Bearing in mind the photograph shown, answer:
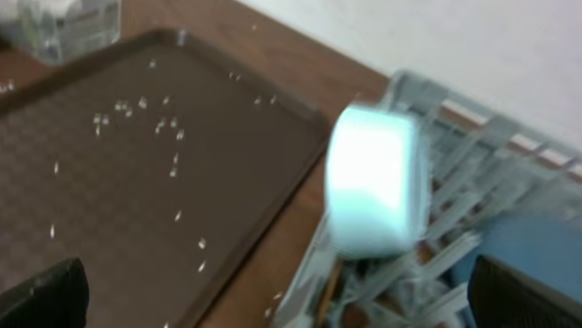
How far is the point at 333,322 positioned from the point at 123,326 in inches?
6.51

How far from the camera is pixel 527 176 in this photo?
478 millimetres

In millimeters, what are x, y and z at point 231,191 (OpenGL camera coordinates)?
(-62, -28, -385)

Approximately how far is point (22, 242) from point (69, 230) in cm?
3.4

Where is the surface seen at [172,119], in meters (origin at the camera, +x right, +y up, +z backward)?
(-0.138, 0.052, -0.427)

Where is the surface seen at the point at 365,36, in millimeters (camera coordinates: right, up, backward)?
(125, 215, -618)

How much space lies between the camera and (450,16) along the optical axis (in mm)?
549

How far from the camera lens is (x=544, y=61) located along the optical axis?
0.532 metres

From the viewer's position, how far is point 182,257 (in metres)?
0.324

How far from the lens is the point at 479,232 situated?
0.343m

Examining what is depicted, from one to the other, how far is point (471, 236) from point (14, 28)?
528 millimetres

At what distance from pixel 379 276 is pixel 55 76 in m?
0.410

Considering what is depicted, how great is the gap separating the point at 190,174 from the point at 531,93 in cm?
51.7

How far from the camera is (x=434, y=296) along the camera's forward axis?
1.194ft

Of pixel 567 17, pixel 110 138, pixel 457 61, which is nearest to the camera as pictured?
pixel 110 138

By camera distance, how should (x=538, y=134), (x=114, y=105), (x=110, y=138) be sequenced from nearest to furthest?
(x=110, y=138) → (x=114, y=105) → (x=538, y=134)

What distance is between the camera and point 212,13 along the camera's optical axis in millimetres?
621

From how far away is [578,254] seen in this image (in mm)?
328

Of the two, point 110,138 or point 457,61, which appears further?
point 457,61

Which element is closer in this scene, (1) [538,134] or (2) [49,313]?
(2) [49,313]

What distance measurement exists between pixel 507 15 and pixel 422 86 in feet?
0.608

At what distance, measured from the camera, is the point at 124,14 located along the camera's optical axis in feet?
1.788
